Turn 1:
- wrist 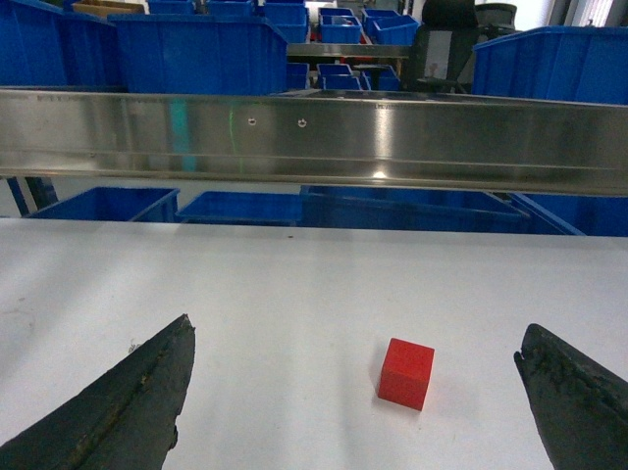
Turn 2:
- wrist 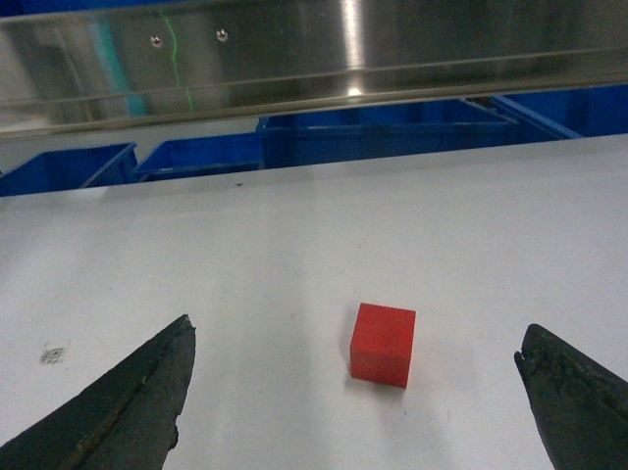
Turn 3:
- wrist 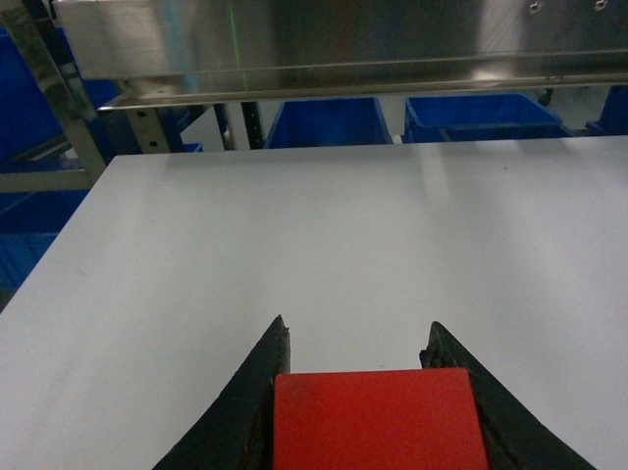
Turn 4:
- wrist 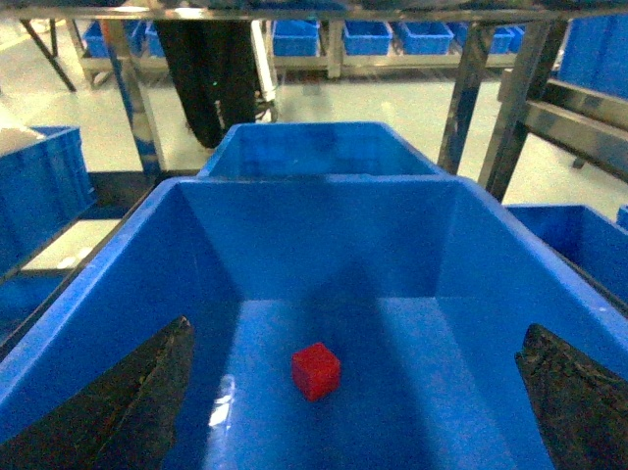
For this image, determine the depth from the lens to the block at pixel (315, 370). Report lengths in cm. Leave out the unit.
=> 37.7
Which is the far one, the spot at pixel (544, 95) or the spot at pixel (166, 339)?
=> spot at pixel (544, 95)
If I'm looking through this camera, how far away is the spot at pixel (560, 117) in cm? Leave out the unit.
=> 67.5
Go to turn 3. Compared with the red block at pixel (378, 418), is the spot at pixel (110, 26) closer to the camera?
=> no
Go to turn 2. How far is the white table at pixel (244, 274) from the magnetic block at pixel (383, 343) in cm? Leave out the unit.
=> 14.9
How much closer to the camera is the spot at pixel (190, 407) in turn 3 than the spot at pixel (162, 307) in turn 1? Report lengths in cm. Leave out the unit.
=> 13.9
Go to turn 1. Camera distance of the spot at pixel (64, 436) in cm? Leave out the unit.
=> 6.3
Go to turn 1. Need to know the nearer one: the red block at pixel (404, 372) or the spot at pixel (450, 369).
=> red block at pixel (404, 372)
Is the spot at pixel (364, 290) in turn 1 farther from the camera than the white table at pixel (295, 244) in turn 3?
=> yes
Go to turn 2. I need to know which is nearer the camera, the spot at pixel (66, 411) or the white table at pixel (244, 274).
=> spot at pixel (66, 411)
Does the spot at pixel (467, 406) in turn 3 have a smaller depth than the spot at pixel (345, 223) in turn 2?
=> yes
